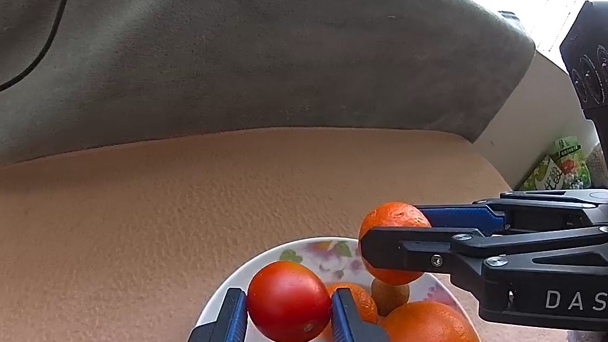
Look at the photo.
If a scanner read this picture from top to bottom, which of the grey blanket roll or the tomato located at (288, 300) would get scanned first?
the grey blanket roll
For a loop over y counting down from height-1 in top-left-origin pixel coordinates, which is reached first, the grey blanket roll or the tomato located at (288, 300)?
the tomato
